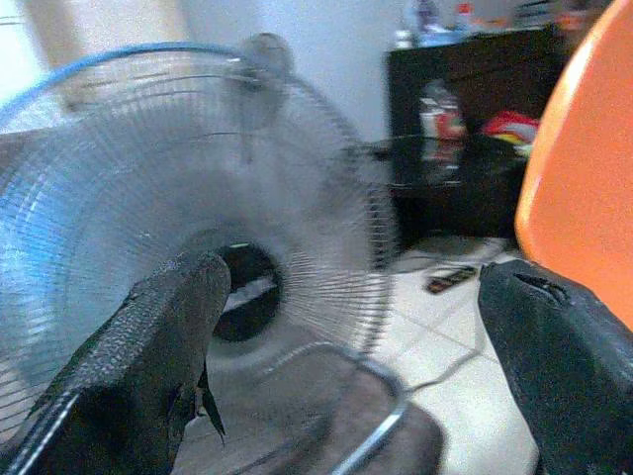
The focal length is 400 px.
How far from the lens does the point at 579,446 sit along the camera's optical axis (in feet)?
0.217

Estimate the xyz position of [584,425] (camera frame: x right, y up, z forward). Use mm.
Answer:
(43, -30, 66)

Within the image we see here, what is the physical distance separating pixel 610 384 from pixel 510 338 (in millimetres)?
25

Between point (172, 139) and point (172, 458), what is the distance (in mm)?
303

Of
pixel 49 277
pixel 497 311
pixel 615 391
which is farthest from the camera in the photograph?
pixel 49 277

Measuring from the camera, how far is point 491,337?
0.308 feet

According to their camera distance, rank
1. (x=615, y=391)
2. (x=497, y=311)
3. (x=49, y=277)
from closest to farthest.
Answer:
(x=615, y=391) → (x=497, y=311) → (x=49, y=277)

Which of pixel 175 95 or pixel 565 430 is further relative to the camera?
pixel 175 95

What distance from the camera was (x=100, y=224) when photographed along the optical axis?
0.304 meters

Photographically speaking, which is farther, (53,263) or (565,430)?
(53,263)

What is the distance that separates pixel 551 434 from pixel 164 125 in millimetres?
333

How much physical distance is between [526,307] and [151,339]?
0.231 ft

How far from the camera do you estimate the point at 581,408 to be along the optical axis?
0.066 metres

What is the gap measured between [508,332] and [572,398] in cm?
2.0

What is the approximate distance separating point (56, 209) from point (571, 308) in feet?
1.054

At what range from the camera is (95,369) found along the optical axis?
6.0cm

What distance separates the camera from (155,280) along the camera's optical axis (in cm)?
8.0

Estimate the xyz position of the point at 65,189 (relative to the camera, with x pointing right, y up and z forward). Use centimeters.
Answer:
(-18.5, 3.7, 29.4)

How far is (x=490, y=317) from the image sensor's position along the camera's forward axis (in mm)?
96

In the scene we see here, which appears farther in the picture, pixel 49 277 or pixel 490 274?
pixel 49 277

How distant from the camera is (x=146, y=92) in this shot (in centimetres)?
31.7

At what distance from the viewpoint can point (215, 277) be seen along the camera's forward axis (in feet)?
0.301

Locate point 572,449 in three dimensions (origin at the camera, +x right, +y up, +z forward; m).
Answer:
(0.042, -0.035, 0.067)
